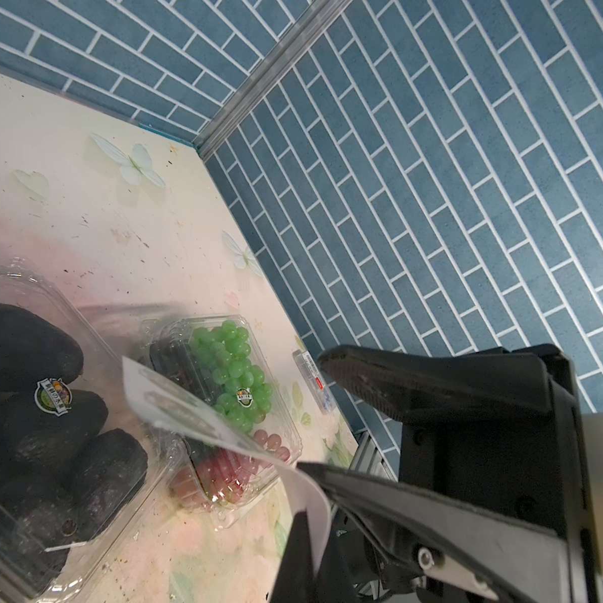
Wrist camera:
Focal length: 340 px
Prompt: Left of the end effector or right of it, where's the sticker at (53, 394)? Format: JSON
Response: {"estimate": "left"}

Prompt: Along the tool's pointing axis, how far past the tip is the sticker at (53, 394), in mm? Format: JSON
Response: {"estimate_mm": 115}

